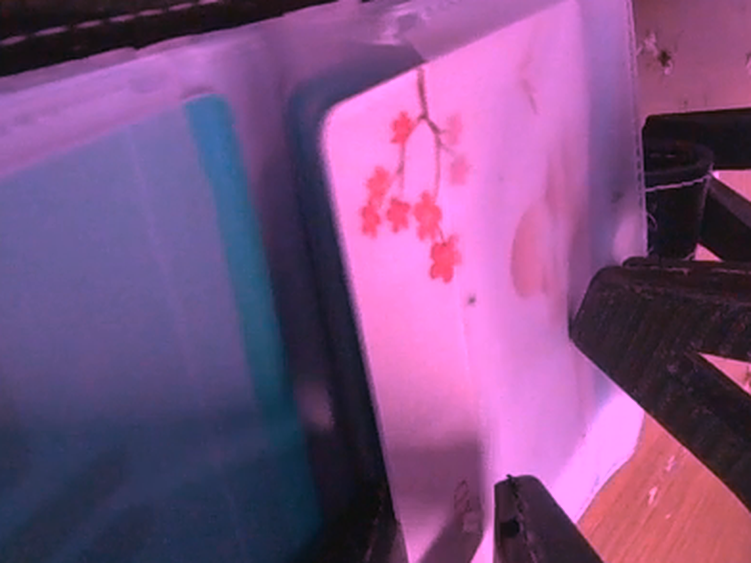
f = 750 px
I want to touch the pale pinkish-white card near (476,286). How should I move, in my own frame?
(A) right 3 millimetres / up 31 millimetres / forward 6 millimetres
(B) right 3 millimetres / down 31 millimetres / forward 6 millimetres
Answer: (A)
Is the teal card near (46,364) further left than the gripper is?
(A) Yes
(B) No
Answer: (A)
